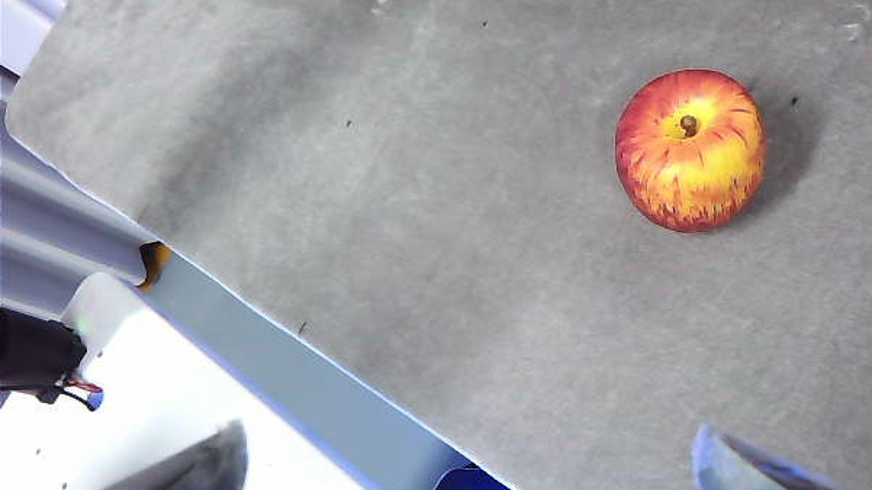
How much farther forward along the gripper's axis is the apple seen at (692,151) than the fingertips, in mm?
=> Something like 189 mm.
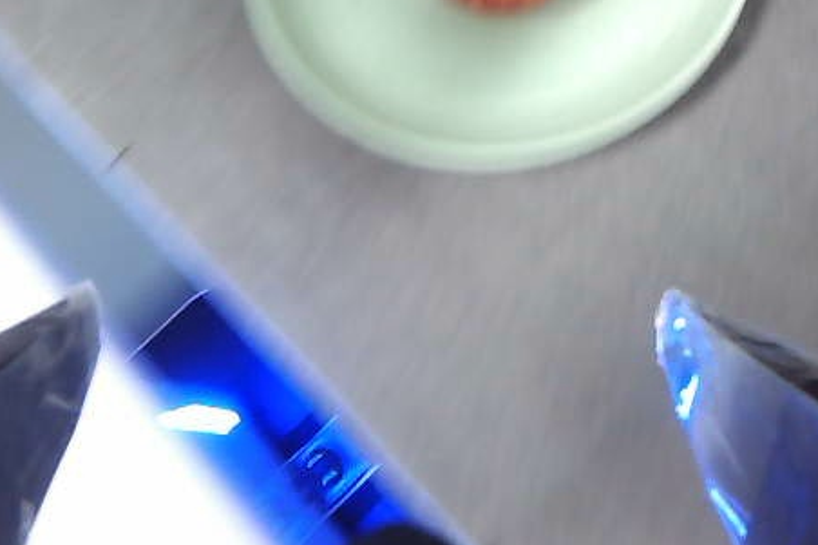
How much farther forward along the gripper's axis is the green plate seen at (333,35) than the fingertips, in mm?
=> Something like 229 mm.
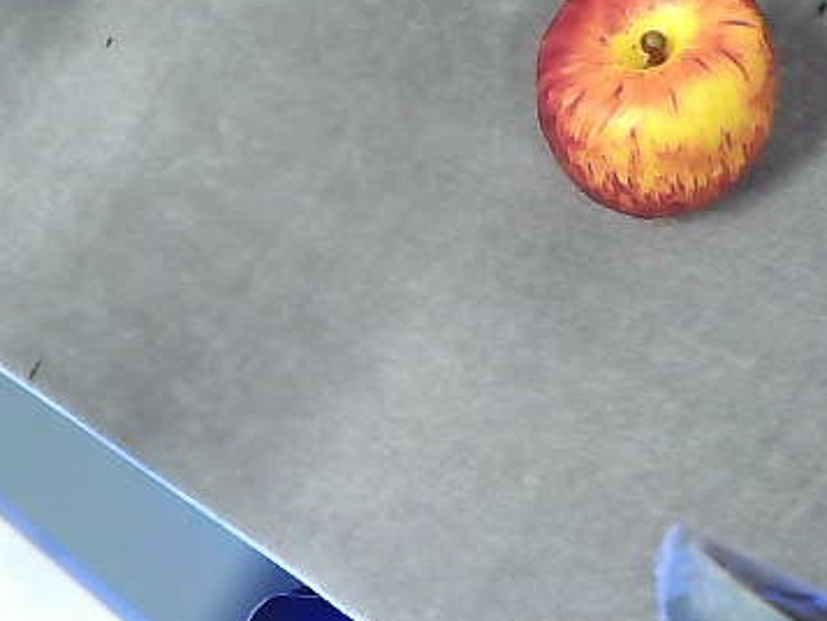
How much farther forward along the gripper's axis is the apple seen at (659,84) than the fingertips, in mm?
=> Something like 189 mm.
